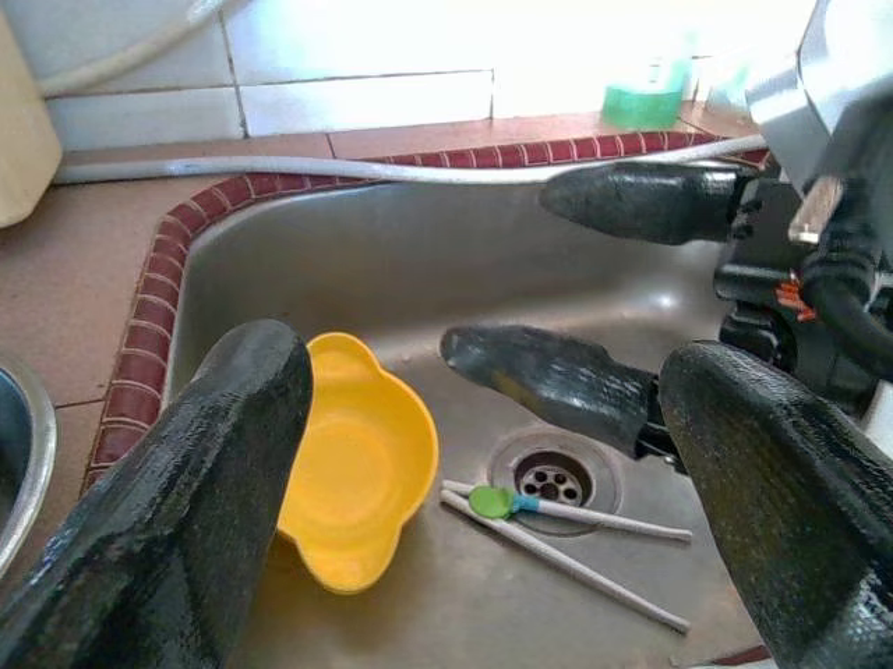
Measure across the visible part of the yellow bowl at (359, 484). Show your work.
True size ~ 13.0 cm
Edges: (341, 594), (380, 362)
Apparent size = sqrt((380 - 341)**2 + (594 - 362)**2) = 235 px
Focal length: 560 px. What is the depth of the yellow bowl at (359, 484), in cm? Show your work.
Depth = focal length * true size / apparent size = 560 * 13.0 / 235 = 31.0 cm
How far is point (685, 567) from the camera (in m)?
0.33
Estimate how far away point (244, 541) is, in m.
0.07
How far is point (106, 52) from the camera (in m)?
0.36
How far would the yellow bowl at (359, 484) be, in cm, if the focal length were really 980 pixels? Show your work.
Depth = focal length * true size / apparent size = 980 * 13.0 / 235 = 54.2 cm
